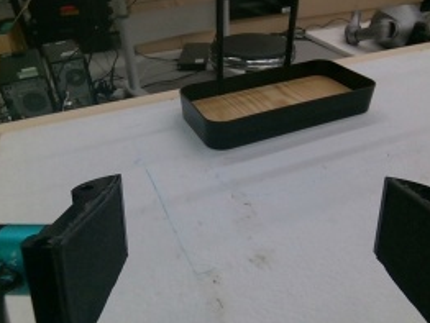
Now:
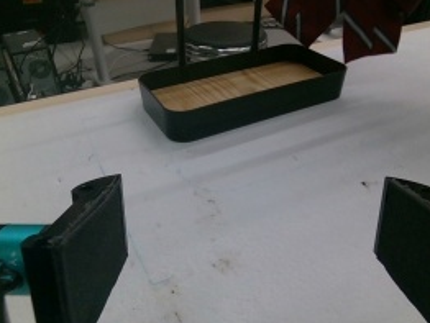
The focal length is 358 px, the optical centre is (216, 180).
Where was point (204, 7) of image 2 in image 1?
[233, 19]
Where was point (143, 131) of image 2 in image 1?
[184, 139]
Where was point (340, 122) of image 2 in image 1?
[368, 134]
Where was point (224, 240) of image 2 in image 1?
[259, 238]
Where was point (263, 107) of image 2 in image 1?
[295, 119]
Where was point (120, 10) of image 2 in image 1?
[153, 22]
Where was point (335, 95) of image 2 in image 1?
[364, 109]
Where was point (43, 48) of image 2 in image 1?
[79, 57]
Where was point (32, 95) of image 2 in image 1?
[67, 102]
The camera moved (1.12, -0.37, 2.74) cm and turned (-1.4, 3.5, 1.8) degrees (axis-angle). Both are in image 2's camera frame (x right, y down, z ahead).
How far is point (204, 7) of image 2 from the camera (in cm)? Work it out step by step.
Same point in image 1: (233, 19)
Lens distortion: small
With the camera's turn undone = (233, 19) rotated by (1.4, -3.5, -1.8) degrees = (206, 8)
Shift in x = 206 - 204 = 2 px, too small to triangulate
Estimated depth ≈ 266.4 cm
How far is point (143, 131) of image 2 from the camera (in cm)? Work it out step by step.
Same point in image 1: (184, 139)
Lens distortion: small
With the camera's turn undone = (184, 139) rotated by (1.4, -3.5, -1.8) degrees = (160, 131)
Shift in x = 160 - 143 = 17 px
Pixels from centre = 160 - 216 = -56 px
Depth = (focal length · move right - pixels from centre · move ahead) / shift = (358 · 1.12 - (-56) · 2.74) / 17 = (400.96 - (-153.44)) / 17 = 554.4 / 17 = 32.6 cm
